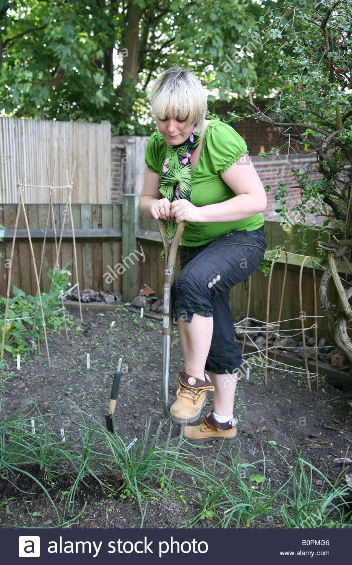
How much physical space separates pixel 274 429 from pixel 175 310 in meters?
1.22

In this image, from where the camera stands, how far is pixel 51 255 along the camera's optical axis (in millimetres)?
5281

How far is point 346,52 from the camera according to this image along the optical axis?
8.83 feet

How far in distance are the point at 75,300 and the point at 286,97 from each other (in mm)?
3349

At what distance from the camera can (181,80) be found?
2008 mm

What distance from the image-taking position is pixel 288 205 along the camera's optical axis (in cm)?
1021

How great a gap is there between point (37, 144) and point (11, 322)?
3.96m

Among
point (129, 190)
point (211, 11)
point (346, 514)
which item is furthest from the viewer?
point (129, 190)

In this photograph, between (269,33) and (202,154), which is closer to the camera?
(202,154)

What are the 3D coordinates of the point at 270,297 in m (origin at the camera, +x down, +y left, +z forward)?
(0.13, -0.80, 4.14)

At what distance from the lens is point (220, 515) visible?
6.60 feet

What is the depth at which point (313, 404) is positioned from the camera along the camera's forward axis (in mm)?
3209

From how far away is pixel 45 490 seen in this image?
6.32 ft

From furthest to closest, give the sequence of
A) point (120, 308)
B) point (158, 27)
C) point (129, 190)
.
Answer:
1. point (158, 27)
2. point (129, 190)
3. point (120, 308)

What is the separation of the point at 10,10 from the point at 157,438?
24.4 ft

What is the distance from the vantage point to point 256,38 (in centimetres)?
309

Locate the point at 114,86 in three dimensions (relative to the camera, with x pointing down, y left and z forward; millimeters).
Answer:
(-3962, 1244, 9812)

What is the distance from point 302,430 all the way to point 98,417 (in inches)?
48.4

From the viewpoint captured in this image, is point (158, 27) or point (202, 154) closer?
point (202, 154)

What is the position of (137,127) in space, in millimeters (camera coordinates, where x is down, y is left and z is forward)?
(-2923, 732, 9156)

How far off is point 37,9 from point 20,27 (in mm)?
544

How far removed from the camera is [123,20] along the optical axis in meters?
9.62

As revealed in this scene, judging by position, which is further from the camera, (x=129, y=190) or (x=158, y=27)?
(x=158, y=27)
